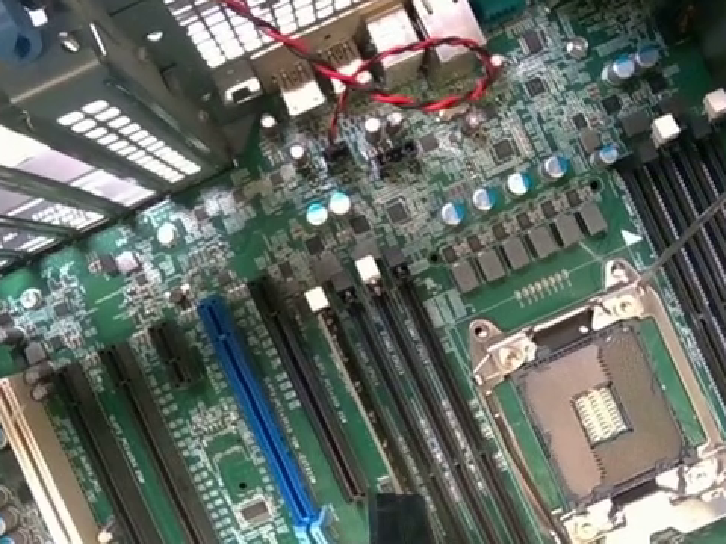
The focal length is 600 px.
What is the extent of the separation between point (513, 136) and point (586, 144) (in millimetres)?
27

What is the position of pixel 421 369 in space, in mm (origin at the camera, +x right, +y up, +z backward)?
(22, -37, -223)

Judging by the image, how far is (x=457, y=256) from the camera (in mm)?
226

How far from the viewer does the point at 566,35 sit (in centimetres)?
22.8

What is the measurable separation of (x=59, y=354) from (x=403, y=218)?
0.142 m

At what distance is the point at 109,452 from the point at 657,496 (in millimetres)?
206

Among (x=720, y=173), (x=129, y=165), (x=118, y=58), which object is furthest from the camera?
(x=720, y=173)

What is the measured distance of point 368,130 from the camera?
0.216 m

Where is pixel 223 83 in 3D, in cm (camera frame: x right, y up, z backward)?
(-4.7, 6.3, -20.0)

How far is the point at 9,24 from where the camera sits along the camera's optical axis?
10.6 cm

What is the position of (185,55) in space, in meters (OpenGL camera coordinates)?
(-0.052, 0.063, -0.173)

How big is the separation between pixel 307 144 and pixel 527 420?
0.134m

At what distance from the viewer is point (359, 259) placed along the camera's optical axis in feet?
0.724

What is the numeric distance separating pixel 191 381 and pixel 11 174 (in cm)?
9.6

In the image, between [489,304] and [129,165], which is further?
[489,304]

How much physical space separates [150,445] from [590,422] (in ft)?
0.541

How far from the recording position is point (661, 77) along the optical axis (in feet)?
0.743

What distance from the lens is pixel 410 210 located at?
22.7 cm

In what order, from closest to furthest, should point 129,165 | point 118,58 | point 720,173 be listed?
1. point 118,58
2. point 129,165
3. point 720,173

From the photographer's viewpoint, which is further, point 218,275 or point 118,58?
point 218,275

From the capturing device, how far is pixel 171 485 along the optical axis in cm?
21.6

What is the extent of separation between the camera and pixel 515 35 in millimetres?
228

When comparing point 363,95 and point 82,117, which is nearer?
point 82,117
